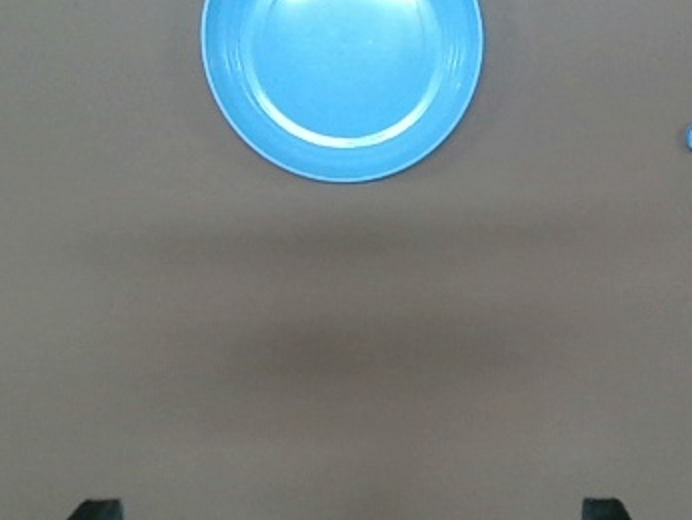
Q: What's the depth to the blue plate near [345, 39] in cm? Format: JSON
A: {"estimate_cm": 55.5}
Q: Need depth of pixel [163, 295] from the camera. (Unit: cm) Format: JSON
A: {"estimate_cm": 61.9}
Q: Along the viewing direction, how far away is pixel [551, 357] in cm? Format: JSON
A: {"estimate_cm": 61.9}
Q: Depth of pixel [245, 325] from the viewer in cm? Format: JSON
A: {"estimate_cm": 62.2}
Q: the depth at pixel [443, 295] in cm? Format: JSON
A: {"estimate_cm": 60.9}
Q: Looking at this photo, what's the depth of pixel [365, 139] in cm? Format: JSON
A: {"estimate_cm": 57.2}
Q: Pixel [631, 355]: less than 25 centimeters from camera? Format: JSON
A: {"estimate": false}
